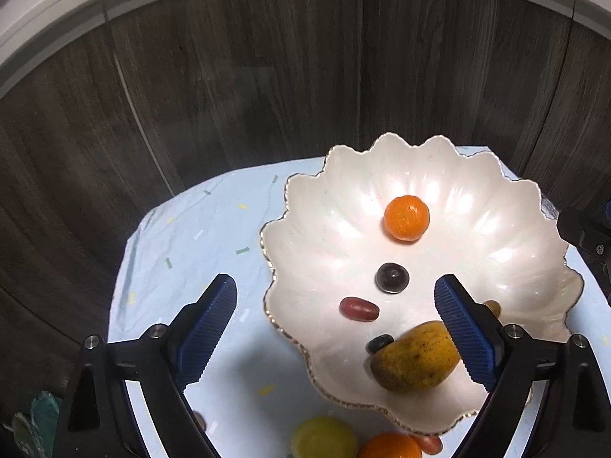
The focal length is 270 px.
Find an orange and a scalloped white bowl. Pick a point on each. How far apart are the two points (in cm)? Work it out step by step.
Orange: at (406, 215), depth ≈ 24.7 cm
Scalloped white bowl: at (490, 234), depth ≈ 25.4 cm
Gap in the image plane ≈ 10.4 cm
Depth gap = 25.4 - 24.7 = 0.7 cm
Straight-line distance = √(gap in the image plane² + depth gap²) = √(10.4² + 0.7²) = 10.4 cm
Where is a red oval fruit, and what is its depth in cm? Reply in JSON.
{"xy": [354, 308], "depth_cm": 20.0}
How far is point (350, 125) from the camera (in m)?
0.602
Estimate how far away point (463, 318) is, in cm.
7.9
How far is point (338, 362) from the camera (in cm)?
16.0
